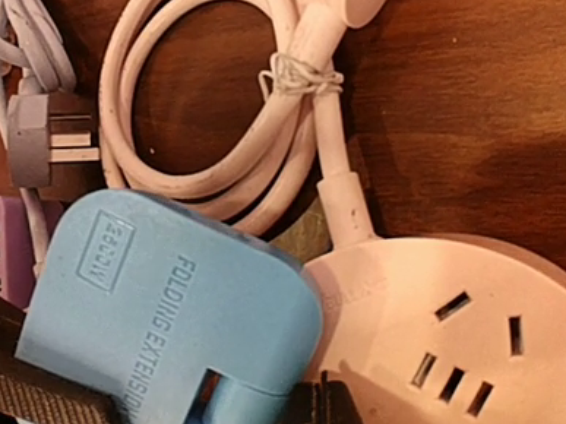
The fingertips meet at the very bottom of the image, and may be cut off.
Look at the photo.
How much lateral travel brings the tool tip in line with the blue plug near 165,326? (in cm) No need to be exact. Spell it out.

Left three centimetres

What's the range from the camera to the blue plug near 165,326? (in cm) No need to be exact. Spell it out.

Eight centimetres

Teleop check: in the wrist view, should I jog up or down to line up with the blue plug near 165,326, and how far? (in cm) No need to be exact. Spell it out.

Up two centimetres

